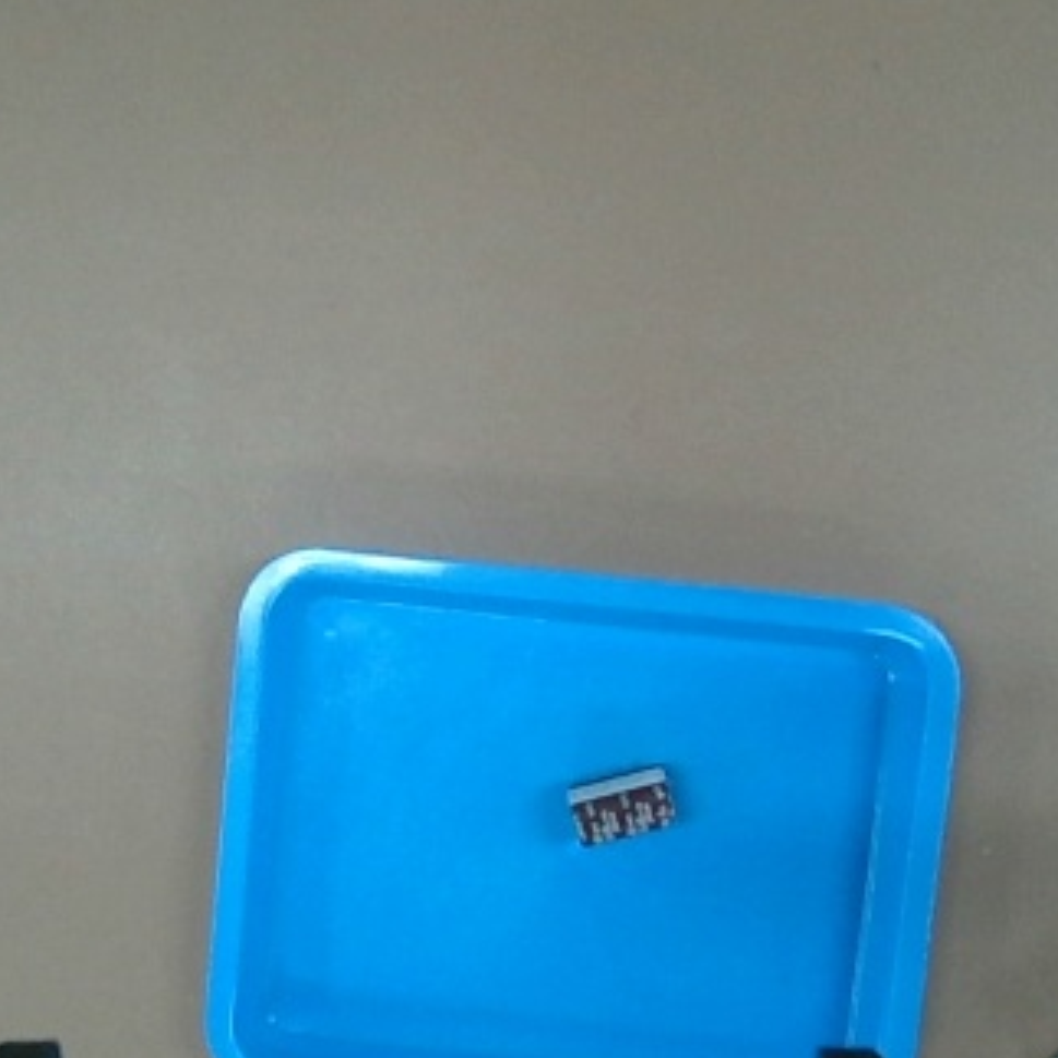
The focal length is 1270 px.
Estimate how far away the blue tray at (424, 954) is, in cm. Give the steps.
True span ≈ 33.0 cm
Opposite edges: (224, 821), (931, 891)
Apparent span = sqrt((931 - 224)^2 + (891 - 821)^2) = 710 px
Depth = focal length * true span / apparent span = 1270 * 33.0 / 710 = 59.0 cm
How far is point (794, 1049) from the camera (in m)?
0.618
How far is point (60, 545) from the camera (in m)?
0.619
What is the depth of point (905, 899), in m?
0.586
